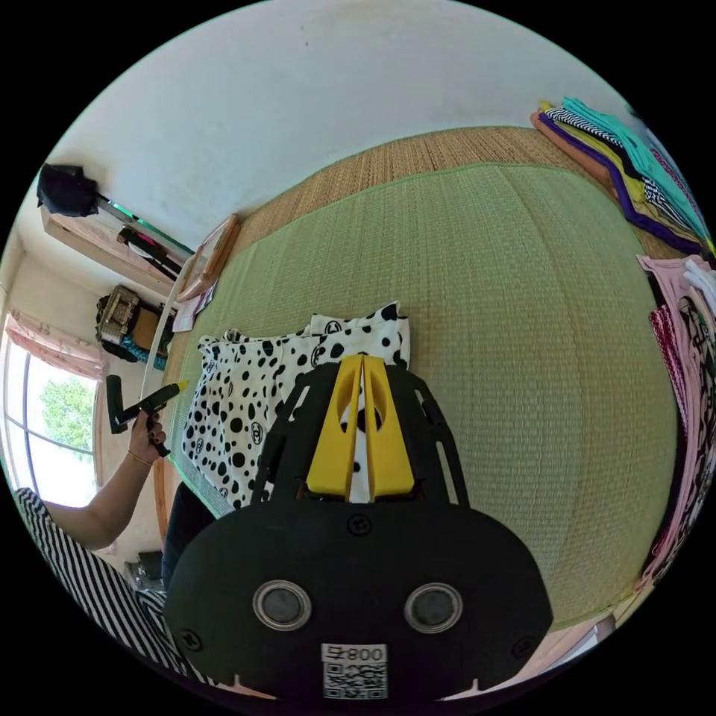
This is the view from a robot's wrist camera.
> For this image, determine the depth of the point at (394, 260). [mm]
315 millimetres or so.
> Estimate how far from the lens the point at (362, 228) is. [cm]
Looks like 37.0 centimetres.
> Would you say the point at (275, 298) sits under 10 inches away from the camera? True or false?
False
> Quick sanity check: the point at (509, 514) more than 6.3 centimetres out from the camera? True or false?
True
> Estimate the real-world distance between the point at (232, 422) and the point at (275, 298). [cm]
roughly 28.7 centimetres
